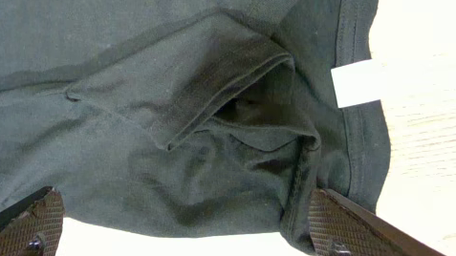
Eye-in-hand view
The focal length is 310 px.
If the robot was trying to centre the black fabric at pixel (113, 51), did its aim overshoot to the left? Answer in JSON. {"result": "no"}
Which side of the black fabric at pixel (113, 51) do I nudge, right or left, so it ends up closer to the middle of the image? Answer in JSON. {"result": "left"}
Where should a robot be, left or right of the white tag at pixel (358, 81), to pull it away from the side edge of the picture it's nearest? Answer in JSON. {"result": "left"}
